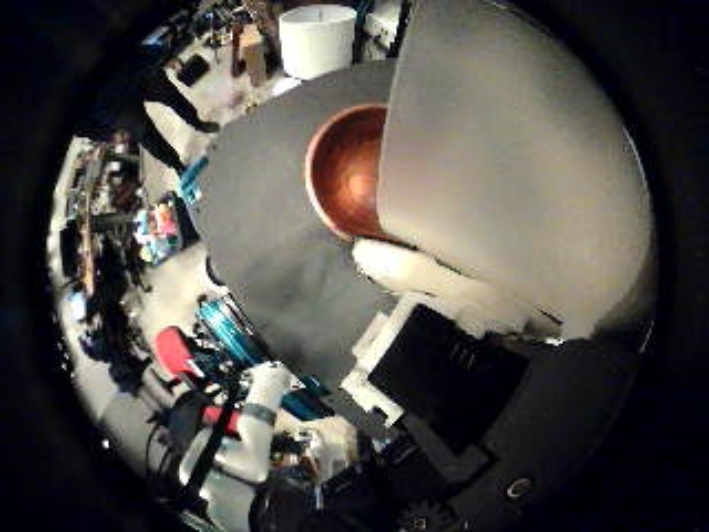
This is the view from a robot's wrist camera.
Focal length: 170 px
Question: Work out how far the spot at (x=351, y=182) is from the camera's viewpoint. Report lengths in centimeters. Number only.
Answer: 22.1

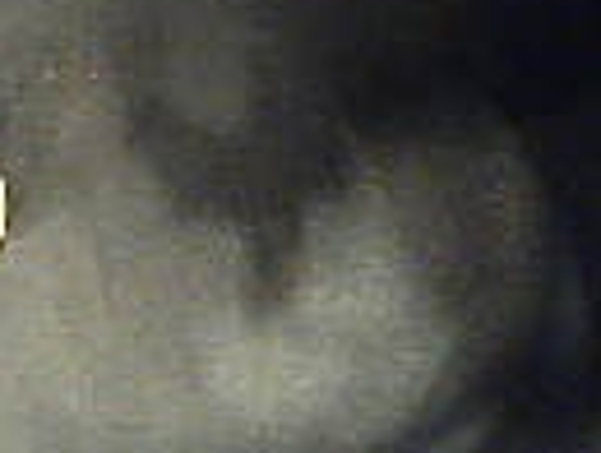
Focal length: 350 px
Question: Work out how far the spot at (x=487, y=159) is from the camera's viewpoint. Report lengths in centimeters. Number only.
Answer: 13.2

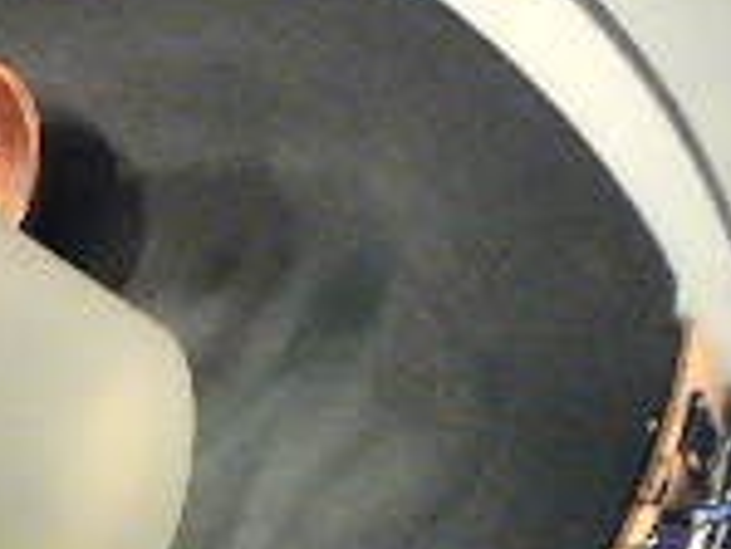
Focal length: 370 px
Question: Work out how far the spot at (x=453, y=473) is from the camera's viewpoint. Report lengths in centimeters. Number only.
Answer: 33.7

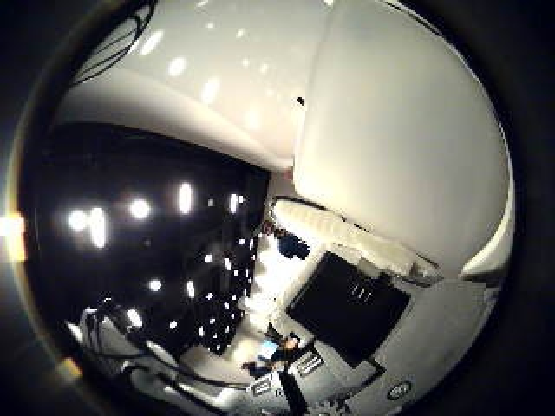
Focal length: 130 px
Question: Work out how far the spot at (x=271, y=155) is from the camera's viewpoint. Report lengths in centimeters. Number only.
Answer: 289.1

